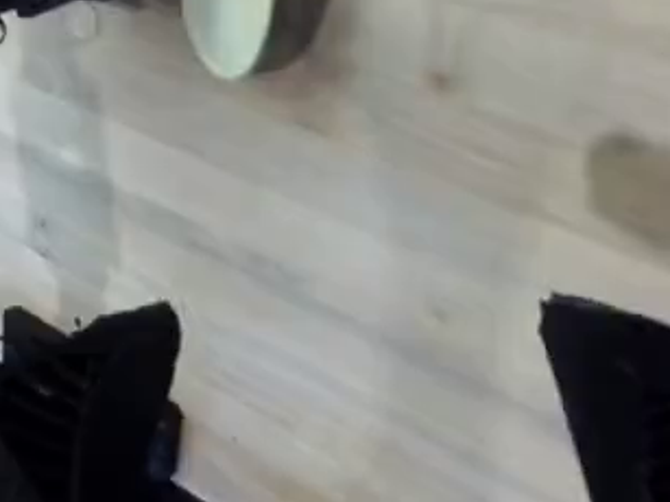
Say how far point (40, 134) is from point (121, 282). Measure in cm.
~13.0 centimetres
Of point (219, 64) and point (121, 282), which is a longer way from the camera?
point (121, 282)
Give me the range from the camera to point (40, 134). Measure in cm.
~61.8 centimetres
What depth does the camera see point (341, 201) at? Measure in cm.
~47.6 centimetres
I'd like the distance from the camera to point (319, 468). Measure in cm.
~54.1 centimetres
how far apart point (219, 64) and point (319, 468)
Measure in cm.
~27.3 centimetres
